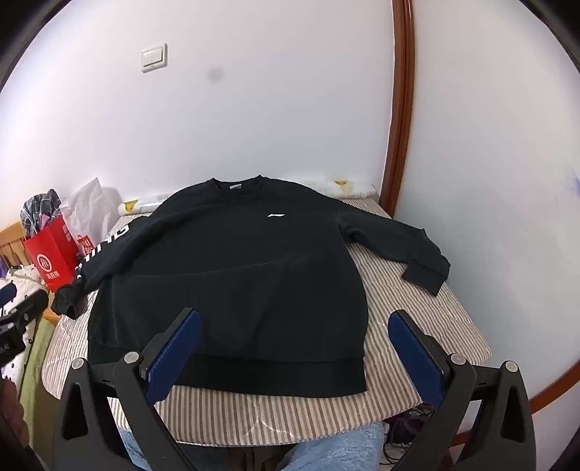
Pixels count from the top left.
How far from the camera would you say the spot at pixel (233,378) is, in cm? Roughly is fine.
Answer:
26 centimetres.
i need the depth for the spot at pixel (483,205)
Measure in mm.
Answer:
413 millimetres.
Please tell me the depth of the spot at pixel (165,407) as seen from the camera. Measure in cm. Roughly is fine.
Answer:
21 centimetres.
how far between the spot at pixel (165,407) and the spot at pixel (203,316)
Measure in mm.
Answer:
168 millimetres.
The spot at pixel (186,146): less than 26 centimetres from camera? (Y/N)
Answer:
N.
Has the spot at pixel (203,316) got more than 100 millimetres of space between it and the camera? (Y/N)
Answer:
Y.
